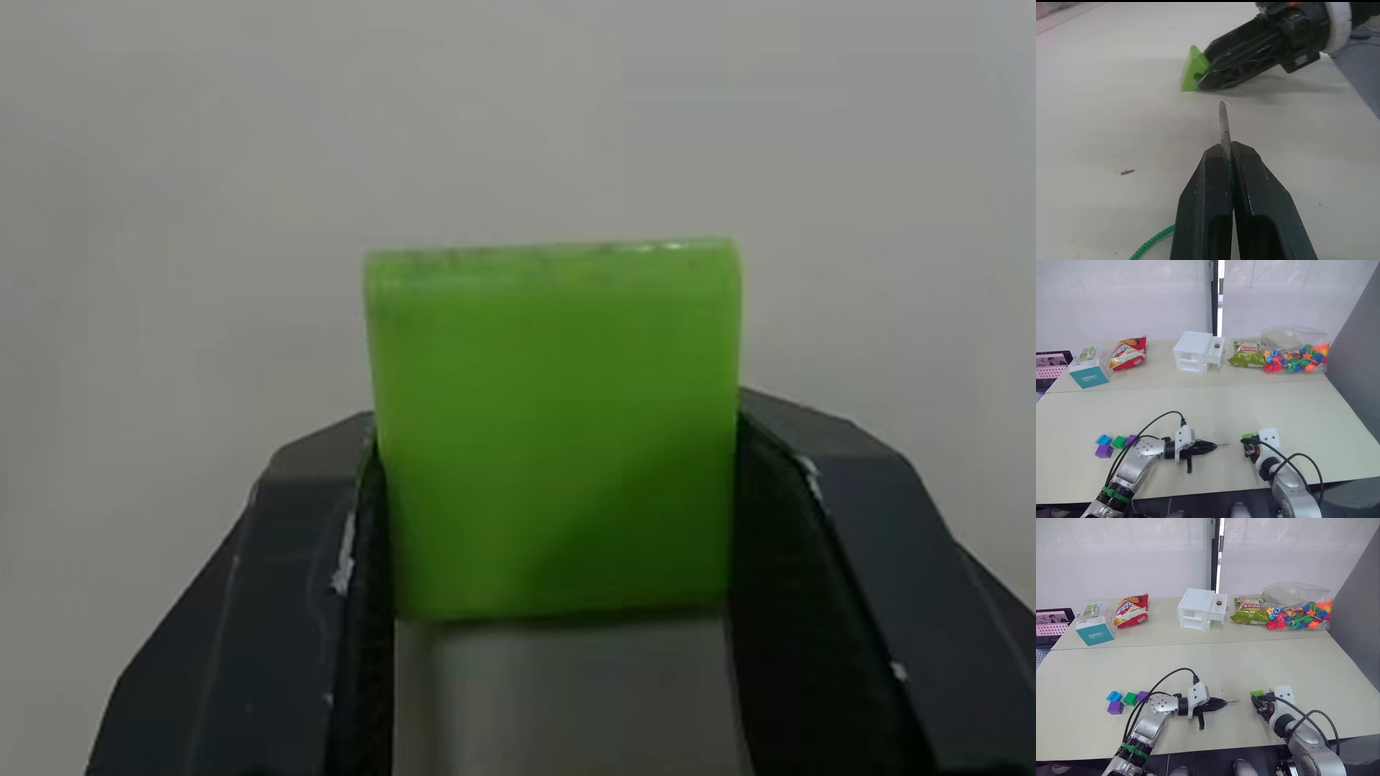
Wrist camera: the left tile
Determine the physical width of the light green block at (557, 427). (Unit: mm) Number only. 28
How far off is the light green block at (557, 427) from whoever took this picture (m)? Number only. 0.086
